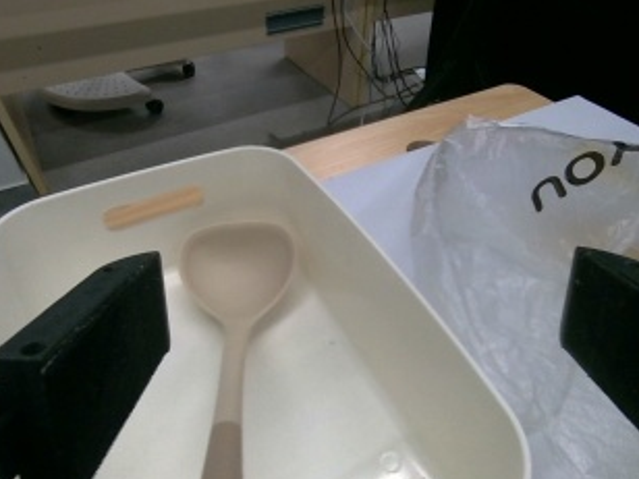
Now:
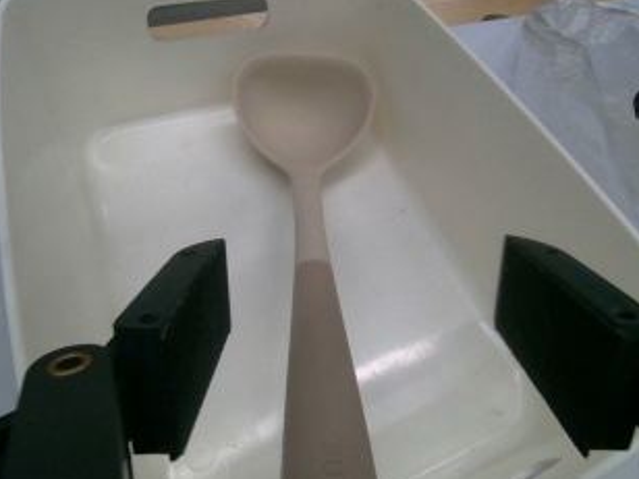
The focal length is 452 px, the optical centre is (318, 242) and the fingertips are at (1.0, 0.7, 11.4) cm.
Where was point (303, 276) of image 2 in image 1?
[215, 438]
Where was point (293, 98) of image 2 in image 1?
[230, 258]
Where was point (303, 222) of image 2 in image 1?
[226, 378]
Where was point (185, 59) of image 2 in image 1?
[138, 239]
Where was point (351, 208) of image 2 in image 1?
[285, 348]
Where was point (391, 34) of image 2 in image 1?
[300, 202]
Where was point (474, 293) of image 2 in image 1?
[394, 415]
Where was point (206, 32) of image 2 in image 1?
[154, 216]
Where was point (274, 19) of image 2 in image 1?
[210, 200]
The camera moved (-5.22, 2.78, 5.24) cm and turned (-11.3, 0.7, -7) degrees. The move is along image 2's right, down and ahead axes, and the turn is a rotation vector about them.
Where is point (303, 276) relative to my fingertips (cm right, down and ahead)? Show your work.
Same point in image 1: (215, 438)
Lens distortion: small
Without the rotation = (215, 438) rotated by (11.3, -0.7, 7) degrees = (199, 327)
Parallax in x = 199 - 303 = -104 px
Pixels from centre = 199 - 318 = -119 px
Depth = (focal length * move right - pixels from centre * move ahead) / parallax = (452 * (-5.22) - (-119) * 5.24) / (-104) = (-2359.44 - (-623.56)) / (-104) = -1735.88 / (-104) = 16.7 cm
Right of the camera = (x - centre x) * depth / focal length = (303 - 318) * 16.7 / 452 = -0.6 cm
Down from the camera = (y - centre y) * depth / focal length = (276 - 242) * 16.7 / 452 = 1.3 cm
From the fingertips = (right, down, depth) - fingertips = (-0.6, 1.3, 16.7) - (1.0, 0.7, 11.4) = (-1.6, 0.6, 5.3) cm
Would closing now pinch that exact spot? no
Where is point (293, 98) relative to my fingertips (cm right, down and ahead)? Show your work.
Same point in image 1: (230, 258)
Lens distortion: small
Without the rotation = (230, 258) rotated by (11.3, -0.7, 7) degrees = (227, 157)
Parallax in x = 227 - 293 = -66 px
Pixels from centre = 227 - 318 = -91 px
Depth = (focal length * move right - pixels from centre * move ahead) / parallax = (452 * (-5.22) - (-91) * 5.24) / (-66) = (-2359.44 - (-476.84)) / (-66) = -1882.6 / (-66) = 28.5 cm
Right of the camera = (x - centre x) * depth / focal length = (293 - 318) * 28.5 / 452 = -1.6 cm
Down from the camera = (y - centre y) * depth / focal length = (98 - 242) * 28.5 / 452 = -9.1 cm
From the fingertips = (right, down, depth) - fingertips = (-1.6, -9.1, 28.5) - (1.0, 0.7, 11.4) = (-2.6, -9.8, 17.1) cm
Would closing now pinch that exact spot? no
